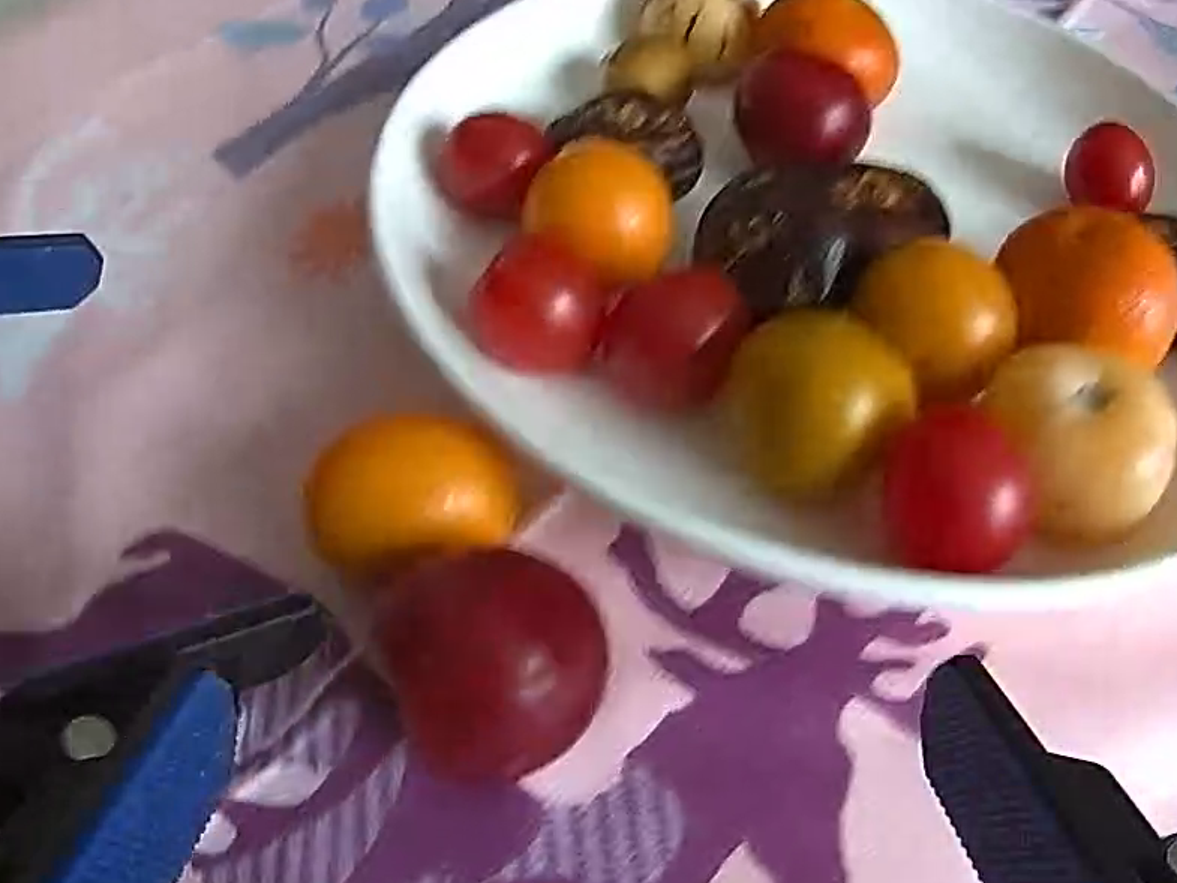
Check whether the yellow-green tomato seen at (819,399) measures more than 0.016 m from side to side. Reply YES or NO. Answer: YES
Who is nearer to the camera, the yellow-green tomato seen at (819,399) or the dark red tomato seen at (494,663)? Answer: the dark red tomato
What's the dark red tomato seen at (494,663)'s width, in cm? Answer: 4 cm
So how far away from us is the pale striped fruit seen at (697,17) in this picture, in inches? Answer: 10 in
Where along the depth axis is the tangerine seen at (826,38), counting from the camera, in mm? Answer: 244 mm
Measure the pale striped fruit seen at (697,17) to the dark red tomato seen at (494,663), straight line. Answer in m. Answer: 0.21 m
